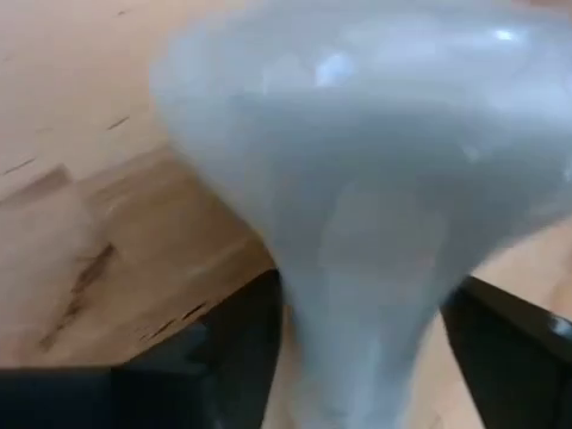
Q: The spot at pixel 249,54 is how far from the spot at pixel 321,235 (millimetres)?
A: approximately 52 mm
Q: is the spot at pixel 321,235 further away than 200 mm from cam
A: no
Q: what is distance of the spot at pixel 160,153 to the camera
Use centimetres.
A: approximately 9.4 cm
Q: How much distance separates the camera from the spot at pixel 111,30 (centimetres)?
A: approximately 9.0 cm
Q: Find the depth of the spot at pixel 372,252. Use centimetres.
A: approximately 10.6 cm
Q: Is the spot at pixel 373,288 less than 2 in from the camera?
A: no
